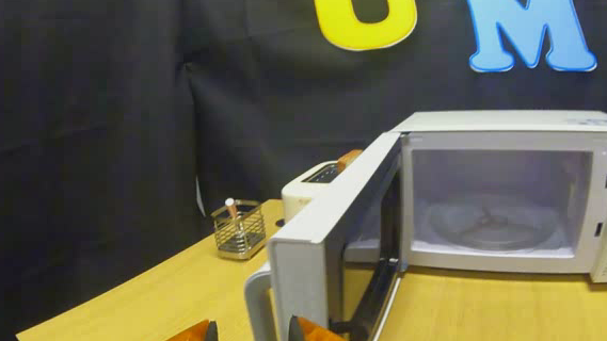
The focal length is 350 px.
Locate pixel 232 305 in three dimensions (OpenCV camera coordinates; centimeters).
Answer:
(-10.0, 22.7, 46.9)

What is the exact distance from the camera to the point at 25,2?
0.59m

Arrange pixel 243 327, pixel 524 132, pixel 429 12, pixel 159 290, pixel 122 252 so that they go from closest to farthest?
pixel 524 132, pixel 243 327, pixel 159 290, pixel 429 12, pixel 122 252

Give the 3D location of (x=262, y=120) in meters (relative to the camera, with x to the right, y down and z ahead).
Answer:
(-0.119, -0.171, 1.034)

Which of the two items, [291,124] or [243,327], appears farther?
[291,124]

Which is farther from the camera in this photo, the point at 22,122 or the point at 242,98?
the point at 242,98

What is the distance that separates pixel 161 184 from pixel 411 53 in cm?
83.2

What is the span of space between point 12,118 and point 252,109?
688 millimetres

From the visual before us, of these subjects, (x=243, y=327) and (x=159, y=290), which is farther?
(x=159, y=290)

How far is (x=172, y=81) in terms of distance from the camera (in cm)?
101.3

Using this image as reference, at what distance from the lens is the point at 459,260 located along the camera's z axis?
47.1 centimetres

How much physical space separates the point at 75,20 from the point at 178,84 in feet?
1.35

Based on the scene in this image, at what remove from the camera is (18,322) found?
60.8 centimetres

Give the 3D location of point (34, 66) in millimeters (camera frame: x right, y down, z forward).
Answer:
(-666, -321, 658)

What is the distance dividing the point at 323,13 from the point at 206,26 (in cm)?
39.2

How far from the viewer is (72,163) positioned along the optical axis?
769 millimetres

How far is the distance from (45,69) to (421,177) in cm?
91.0

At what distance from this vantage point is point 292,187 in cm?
54.0

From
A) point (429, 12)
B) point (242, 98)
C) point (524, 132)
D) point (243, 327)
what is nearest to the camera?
point (524, 132)

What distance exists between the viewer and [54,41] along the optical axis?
2.269 feet

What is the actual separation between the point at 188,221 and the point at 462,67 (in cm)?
96.7

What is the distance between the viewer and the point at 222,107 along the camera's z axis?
41.76 inches

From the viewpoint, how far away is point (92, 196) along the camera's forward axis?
820mm
